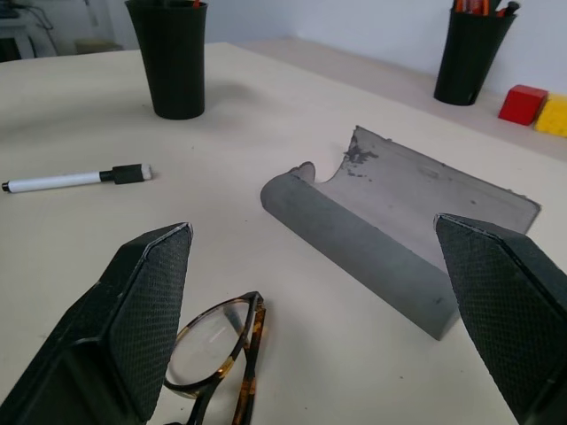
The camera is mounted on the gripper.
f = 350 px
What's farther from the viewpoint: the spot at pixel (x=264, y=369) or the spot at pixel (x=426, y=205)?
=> spot at pixel (x=426, y=205)
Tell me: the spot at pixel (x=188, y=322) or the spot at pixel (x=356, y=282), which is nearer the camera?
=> spot at pixel (x=188, y=322)
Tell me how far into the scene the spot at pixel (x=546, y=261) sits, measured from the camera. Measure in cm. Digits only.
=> 6.7
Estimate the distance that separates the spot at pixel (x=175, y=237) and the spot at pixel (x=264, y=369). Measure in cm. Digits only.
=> 10.4
